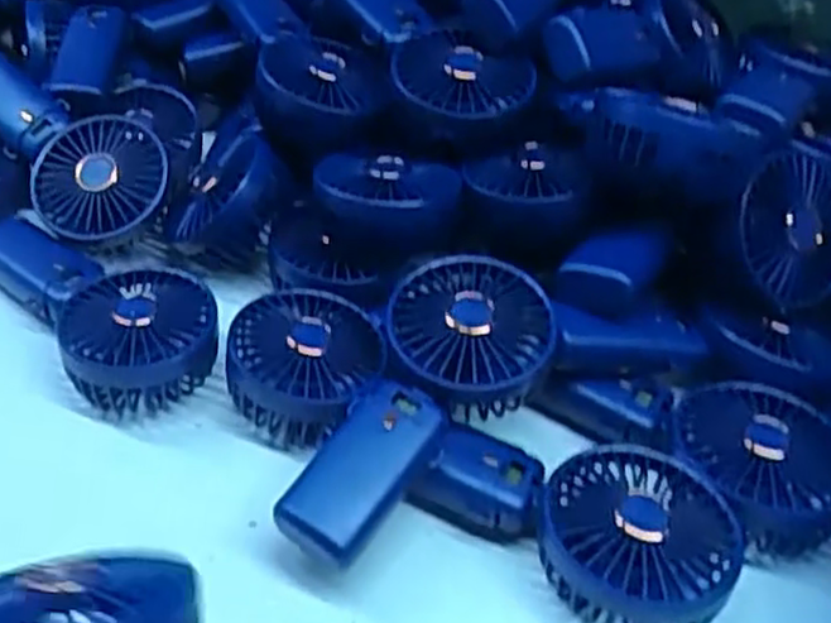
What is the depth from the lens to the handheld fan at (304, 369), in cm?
50.9
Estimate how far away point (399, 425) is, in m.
0.430
